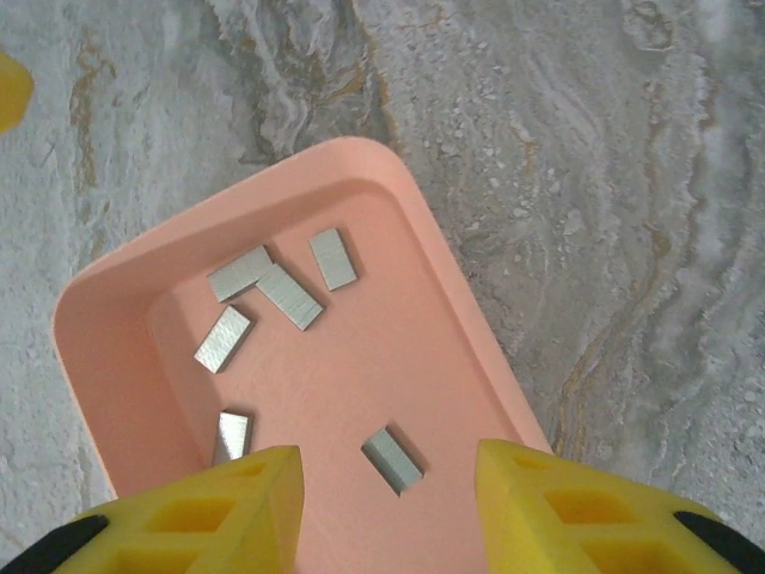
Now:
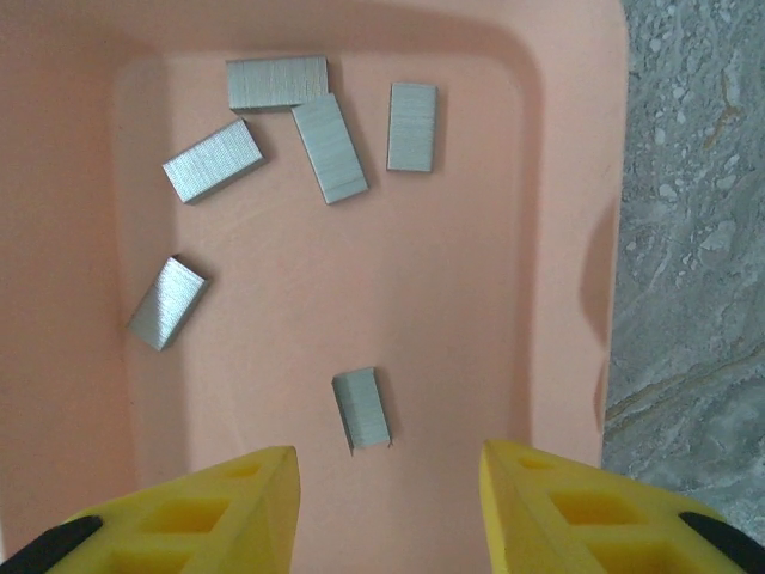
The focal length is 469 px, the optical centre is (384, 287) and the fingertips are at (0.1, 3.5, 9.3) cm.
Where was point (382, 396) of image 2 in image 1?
[401, 444]
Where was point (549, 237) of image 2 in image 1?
[445, 283]
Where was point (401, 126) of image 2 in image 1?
[325, 261]
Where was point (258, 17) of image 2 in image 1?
[213, 244]
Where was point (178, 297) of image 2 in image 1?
[236, 437]
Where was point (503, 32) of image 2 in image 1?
[354, 180]
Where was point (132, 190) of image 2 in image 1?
[181, 381]
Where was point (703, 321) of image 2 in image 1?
[598, 282]
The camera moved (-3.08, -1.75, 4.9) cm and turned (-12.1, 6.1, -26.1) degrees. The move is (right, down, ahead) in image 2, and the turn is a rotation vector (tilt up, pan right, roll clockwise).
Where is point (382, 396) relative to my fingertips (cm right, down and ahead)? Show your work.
Match in image 1: (401, 444)
Lens distortion: small
Without the rotation = (401, 444) rotated by (12.1, -6.1, 26.1) degrees = (306, 325)
Disparity in x = 306 - 382 = -76 px
Pixels from centre = 306 - 384 = -78 px
Depth = (focal length × move right - pixels from centre × move ahead) / disparity = (469 × (-3.08) - (-78) × 4.9) / (-76) = (-1444.52 - (-382.2)) / (-76) = -1062.32 / (-76) = 14.0 cm
Right of the camera = (x - centre x) × depth / focal length = (382 - 384) × 14.0 / 469 = -0.1 cm
Down from the camera = (y - centre y) × depth / focal length = (396 - 287) × 14.0 / 469 = 3.3 cm
Offset = (right, down, depth) - fingertips = (-0.1, 3.3, 14.0) - (0.1, 3.5, 9.3) = (-0.2, -0.2, 4.7) cm
If I closed now, would that point be between the fingertips? no
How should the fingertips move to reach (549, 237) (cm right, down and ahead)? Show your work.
Match in image 1: (445, 283)
Lens distortion: small
Without the rotation = (445, 283) rotated by (12.1, -6.1, 26.1) degrees = (415, 203)
Disparity in x = 415 - 549 = -134 px
Pixels from centre = 415 - 384 = 31 px
Depth = (focal length × move right - pixels from centre × move ahead) / disparity = (469 × (-3.08) - 31 × 4.9) / (-134) = (-1444.52 - 151.9) / (-134) = -1596.42 / (-134) = 11.9 cm
Right of the camera = (x - centre x) × depth / focal length = (549 - 384) × 11.9 / 469 = 4.2 cm
Down from the camera = (y - centre y) × depth / focal length = (237 - 287) × 11.9 / 469 = -1.3 cm
Offset = (right, down, depth) - fingertips = (4.2, -1.3, 11.9) - (0.1, 3.5, 9.3) = (4.1, -4.8, 2.6) cm
If I closed now, would that point be between the fingertips? no
